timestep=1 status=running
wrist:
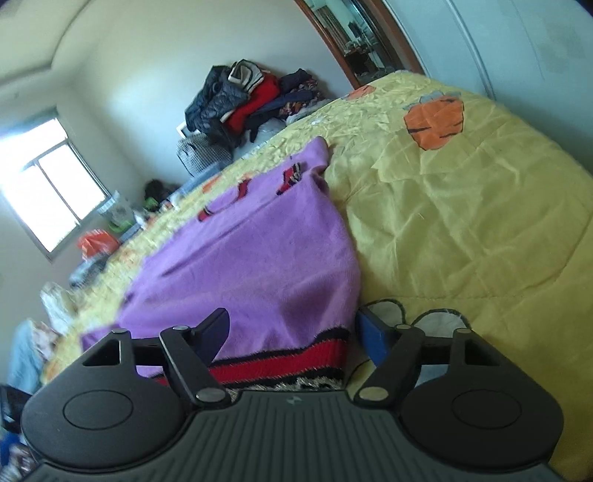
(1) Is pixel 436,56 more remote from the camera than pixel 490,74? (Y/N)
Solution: Y
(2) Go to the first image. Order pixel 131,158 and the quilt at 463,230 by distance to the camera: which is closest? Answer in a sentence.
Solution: The quilt at 463,230 is closest.
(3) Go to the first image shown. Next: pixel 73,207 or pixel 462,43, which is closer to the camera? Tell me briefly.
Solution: Pixel 462,43, it seems.
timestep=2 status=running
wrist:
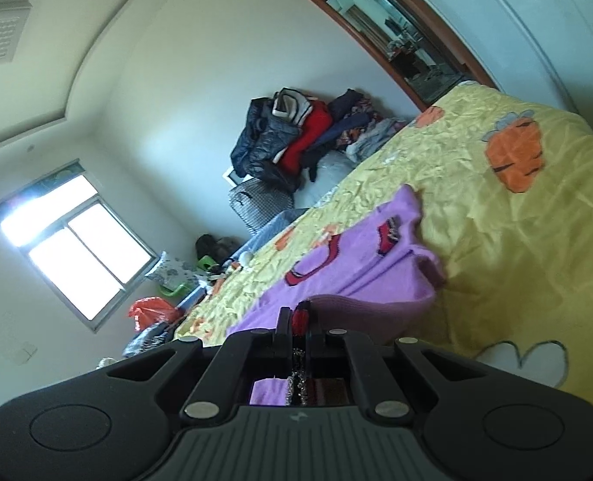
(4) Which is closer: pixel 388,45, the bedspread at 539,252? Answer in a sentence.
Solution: The bedspread at 539,252 sits closer.
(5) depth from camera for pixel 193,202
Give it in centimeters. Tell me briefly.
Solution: About 340.4 cm.
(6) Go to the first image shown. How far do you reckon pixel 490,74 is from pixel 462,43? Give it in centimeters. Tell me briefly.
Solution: Straight line: 15.8 cm.
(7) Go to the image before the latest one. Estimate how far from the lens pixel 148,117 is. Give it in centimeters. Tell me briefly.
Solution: About 259.9 cm from the camera.
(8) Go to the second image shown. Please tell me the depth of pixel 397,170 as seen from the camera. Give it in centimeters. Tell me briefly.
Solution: 64.6 cm from the camera.
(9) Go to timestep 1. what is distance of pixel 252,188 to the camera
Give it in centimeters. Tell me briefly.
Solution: About 49.3 cm.
